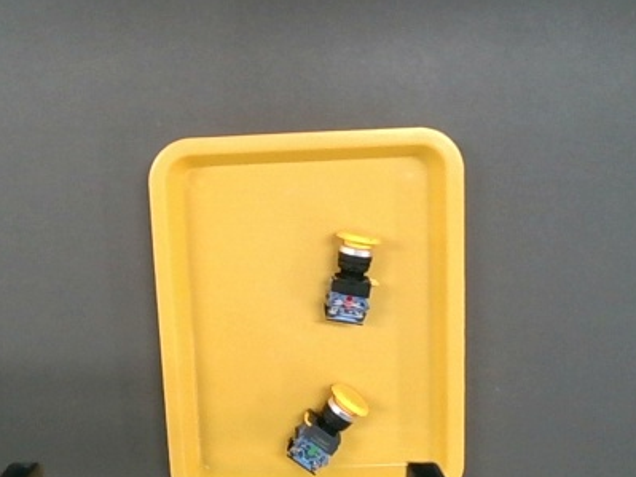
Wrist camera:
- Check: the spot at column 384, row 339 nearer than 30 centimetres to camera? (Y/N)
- N
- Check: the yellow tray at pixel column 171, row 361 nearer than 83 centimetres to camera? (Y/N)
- Y
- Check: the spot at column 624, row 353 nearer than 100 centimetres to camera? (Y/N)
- Y
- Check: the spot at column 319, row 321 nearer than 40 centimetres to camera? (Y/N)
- N
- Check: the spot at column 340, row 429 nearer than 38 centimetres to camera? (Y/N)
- N
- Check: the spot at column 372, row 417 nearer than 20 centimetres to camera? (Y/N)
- N
